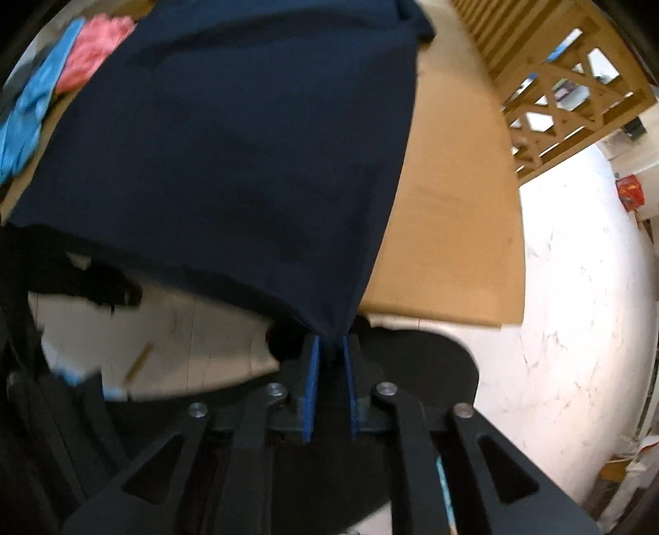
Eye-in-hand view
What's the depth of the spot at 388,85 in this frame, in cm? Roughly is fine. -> ~15 cm
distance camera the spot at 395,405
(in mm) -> ~71 mm
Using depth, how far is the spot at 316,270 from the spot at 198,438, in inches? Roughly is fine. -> ~4 in
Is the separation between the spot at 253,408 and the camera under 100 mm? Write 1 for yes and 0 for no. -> 1
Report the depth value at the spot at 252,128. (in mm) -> ~130 mm
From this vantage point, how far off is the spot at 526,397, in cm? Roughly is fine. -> ~68 cm
